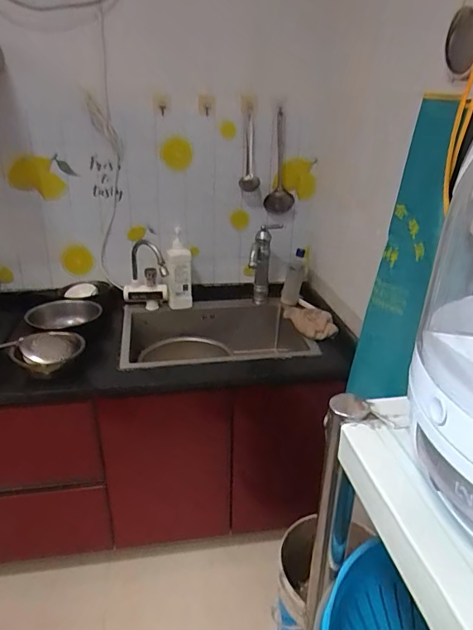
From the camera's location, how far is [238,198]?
155.7 cm

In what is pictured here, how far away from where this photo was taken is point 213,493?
167.6cm

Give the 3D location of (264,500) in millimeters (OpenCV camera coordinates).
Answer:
(94, 629, 1574)

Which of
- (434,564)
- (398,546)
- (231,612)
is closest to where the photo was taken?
(434,564)

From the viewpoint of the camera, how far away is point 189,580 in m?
1.591

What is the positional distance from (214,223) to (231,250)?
113 millimetres

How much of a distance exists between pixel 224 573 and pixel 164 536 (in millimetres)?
269

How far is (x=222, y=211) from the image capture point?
5.291ft

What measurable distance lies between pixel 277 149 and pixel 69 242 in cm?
75.9

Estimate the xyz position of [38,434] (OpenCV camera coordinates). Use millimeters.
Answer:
(-688, 415, 1615)

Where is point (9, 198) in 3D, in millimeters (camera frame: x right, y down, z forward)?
(-733, -375, 1502)

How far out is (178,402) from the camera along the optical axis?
173.7 centimetres

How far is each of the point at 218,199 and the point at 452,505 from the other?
54.37 inches

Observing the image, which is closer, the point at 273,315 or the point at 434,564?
the point at 434,564

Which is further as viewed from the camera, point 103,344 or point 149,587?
point 149,587

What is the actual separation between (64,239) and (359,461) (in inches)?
55.44

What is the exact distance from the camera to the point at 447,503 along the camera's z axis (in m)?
0.343

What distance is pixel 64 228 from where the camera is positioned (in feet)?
5.120

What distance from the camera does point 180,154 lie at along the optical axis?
151.0cm

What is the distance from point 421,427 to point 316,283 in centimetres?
136.1

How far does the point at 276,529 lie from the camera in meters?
1.547

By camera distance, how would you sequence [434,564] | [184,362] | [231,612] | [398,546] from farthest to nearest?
[231,612] → [184,362] → [398,546] → [434,564]

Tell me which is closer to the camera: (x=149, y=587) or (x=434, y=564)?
(x=434, y=564)
